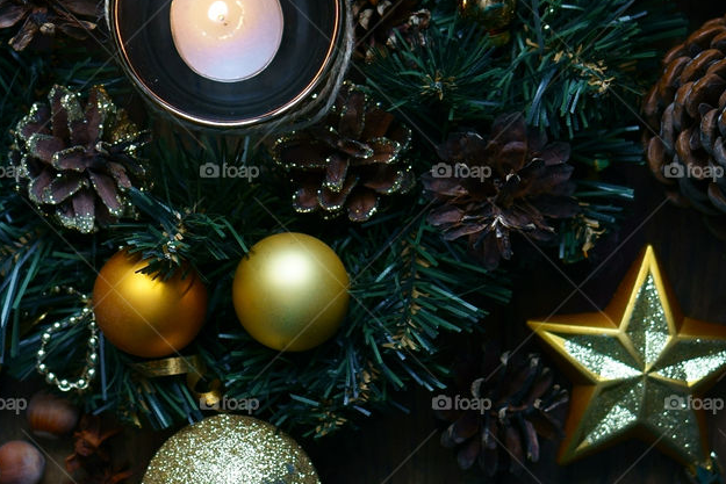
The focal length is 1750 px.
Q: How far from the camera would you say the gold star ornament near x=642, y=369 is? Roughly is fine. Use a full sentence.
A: The gold star ornament near x=642, y=369 is at a depth of 23 inches.
